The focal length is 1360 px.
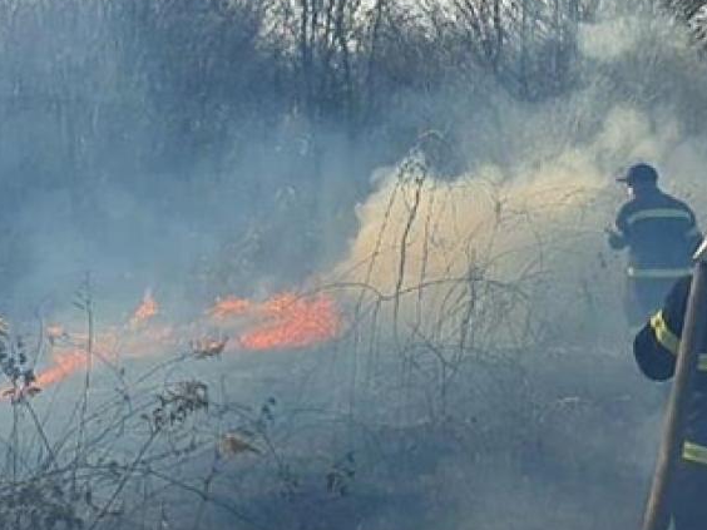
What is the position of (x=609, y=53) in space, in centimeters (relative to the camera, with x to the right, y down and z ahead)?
(373, -308, 1969)

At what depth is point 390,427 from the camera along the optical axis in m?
8.17

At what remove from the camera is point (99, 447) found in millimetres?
7266

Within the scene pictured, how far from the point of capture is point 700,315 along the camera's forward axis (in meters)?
4.50

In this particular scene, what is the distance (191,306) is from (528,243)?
520 centimetres

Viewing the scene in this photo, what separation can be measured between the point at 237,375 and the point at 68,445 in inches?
103

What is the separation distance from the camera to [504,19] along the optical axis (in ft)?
68.9

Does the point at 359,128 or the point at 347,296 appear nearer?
the point at 347,296

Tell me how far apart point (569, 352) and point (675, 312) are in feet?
22.5

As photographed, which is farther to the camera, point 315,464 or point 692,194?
point 692,194

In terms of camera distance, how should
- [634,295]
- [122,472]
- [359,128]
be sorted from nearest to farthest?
[122,472], [634,295], [359,128]

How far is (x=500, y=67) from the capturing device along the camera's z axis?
2080 centimetres

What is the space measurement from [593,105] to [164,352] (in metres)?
9.48

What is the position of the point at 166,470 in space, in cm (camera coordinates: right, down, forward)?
(-95, 105, 699)

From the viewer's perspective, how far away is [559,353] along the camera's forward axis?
37.0ft

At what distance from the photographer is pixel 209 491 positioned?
267 inches

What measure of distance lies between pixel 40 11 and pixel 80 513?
14021mm

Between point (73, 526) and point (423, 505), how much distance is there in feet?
7.20

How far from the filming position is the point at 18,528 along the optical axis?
17.4 feet

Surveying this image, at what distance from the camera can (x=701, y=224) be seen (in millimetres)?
14954

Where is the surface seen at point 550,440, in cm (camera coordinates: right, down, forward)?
(123, 110, 845)

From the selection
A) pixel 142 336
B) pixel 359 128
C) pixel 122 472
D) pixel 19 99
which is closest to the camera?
pixel 122 472
